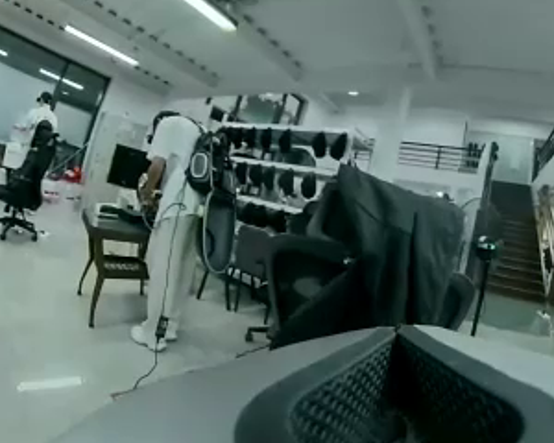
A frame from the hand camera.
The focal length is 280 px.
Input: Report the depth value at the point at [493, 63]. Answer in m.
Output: 1.90
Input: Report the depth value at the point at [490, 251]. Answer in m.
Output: 1.72
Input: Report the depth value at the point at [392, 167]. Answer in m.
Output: 2.76
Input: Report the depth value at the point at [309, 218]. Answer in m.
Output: 2.34
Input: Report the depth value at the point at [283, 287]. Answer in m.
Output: 0.74
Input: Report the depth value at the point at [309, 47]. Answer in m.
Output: 2.99
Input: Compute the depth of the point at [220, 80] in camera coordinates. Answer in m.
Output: 4.69
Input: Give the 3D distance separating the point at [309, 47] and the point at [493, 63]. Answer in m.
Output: 2.13
